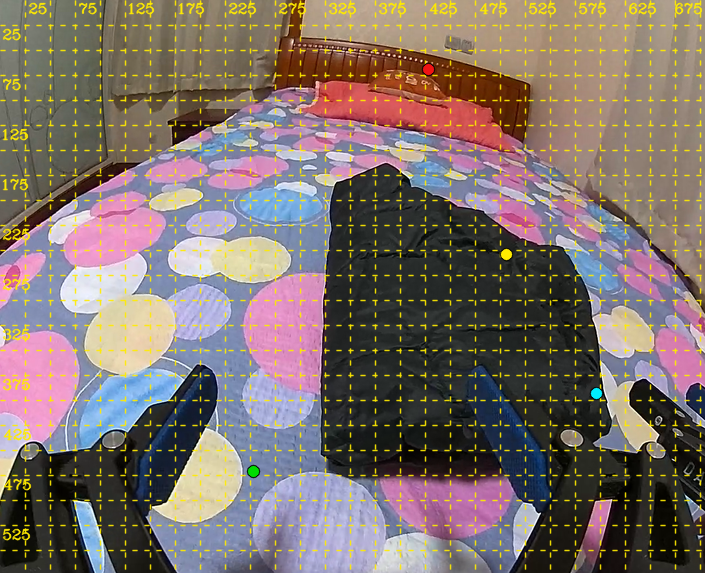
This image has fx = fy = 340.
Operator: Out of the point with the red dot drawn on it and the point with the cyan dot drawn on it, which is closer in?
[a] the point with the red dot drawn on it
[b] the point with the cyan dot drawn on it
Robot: [b]
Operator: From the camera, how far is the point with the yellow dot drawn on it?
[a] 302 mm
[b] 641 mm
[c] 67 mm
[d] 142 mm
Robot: [a]
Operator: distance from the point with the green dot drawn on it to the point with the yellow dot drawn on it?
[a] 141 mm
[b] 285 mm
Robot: [b]
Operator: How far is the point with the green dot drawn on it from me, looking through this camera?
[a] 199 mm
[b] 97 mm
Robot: [a]
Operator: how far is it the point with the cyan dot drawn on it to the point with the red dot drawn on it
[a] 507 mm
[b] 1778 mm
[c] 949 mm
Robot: [b]
